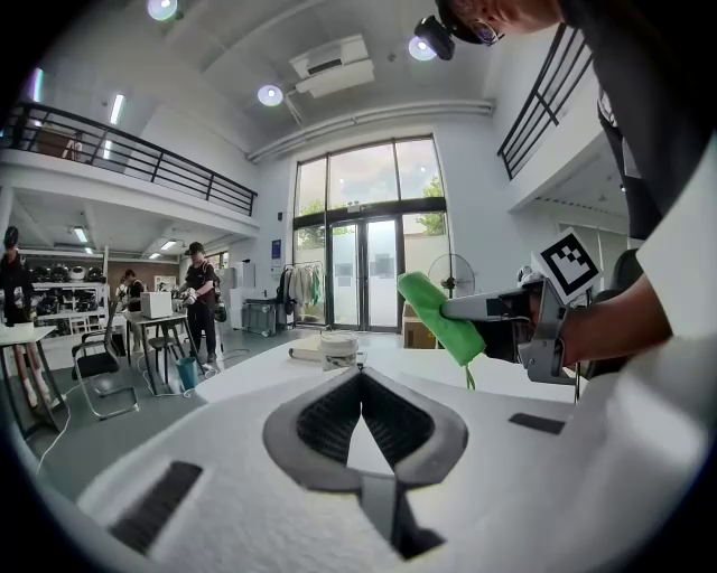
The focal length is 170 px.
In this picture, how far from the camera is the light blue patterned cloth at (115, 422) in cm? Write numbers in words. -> Not in view
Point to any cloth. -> (438, 318)
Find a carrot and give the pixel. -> No carrot in view
